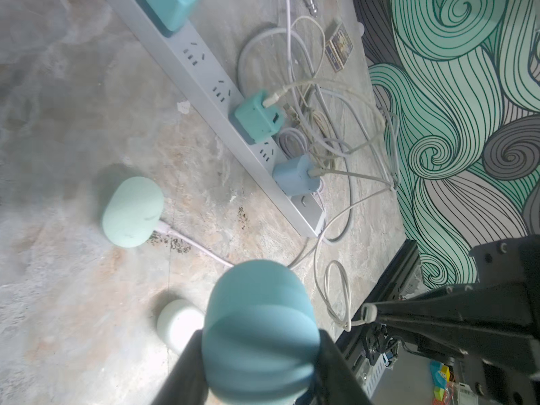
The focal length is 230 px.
### Can you tell how far the blue headset case at column 260, row 336 is from the camera?
74 mm

### Let me know the depth of the power strip at column 214, row 91.
251 mm

### Distance of point column 245, row 89 from the lens?
319 mm

### Give the depth of point column 275, row 207 relative to the camera.
340 mm

### Tell me the distance between the power strip at column 214, row 91 and the blue headset case at column 260, row 336.
243 mm

### Give me the depth of point column 151, row 151.
231 mm

